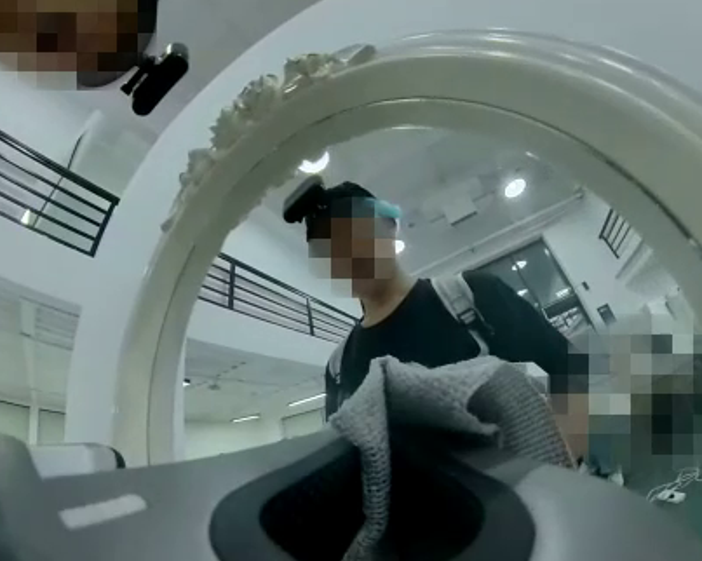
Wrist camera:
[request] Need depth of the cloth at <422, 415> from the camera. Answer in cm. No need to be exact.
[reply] 9 cm
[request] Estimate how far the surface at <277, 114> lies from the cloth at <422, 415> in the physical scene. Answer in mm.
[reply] 283 mm
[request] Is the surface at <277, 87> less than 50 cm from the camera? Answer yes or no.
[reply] Yes
